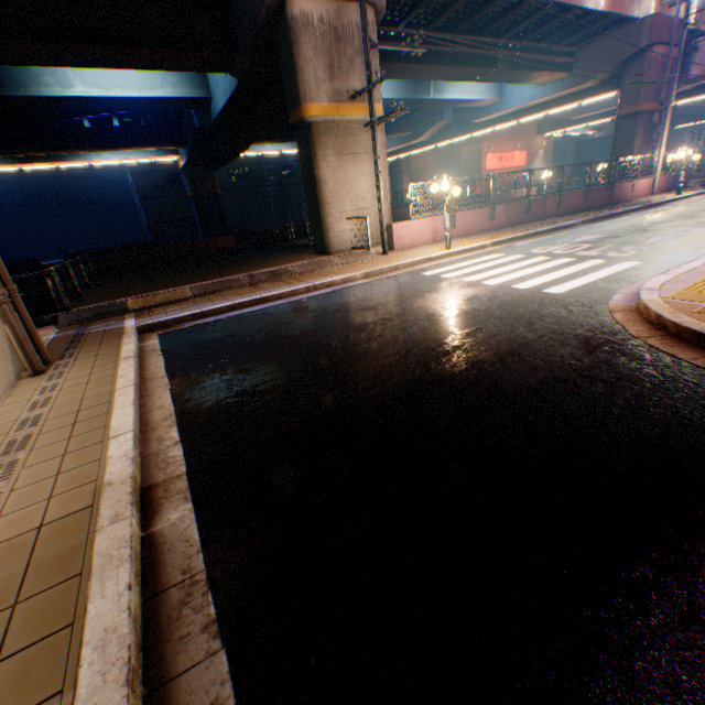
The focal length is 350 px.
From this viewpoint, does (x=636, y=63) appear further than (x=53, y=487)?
Yes

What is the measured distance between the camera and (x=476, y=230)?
15.1m

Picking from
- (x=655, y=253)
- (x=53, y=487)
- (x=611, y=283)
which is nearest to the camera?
(x=53, y=487)

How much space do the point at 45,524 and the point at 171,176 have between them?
53.5 m

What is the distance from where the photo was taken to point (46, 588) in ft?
6.99

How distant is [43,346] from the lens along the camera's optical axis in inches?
240

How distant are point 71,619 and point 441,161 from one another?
49021mm

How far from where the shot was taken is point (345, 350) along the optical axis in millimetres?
5562

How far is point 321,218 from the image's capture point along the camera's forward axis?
1327 cm

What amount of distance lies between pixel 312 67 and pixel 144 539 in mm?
13851

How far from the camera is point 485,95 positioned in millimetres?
26656

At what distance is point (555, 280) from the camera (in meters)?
7.76

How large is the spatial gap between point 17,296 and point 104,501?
5013mm

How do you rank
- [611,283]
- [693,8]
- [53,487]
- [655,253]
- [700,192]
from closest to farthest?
[53,487] < [611,283] < [655,253] < [700,192] < [693,8]

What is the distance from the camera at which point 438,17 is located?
16.4m

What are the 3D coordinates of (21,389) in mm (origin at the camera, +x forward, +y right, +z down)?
(5238, -4919, 548)

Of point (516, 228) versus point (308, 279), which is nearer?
point (308, 279)

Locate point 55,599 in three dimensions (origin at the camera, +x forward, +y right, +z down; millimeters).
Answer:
(2057, -1732, 1443)

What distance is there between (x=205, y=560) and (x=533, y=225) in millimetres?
17617

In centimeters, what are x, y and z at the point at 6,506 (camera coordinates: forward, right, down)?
(287, -282, 125)

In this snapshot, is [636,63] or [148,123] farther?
[148,123]

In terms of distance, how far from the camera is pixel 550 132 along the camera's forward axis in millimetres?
39438

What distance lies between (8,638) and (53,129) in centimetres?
3268
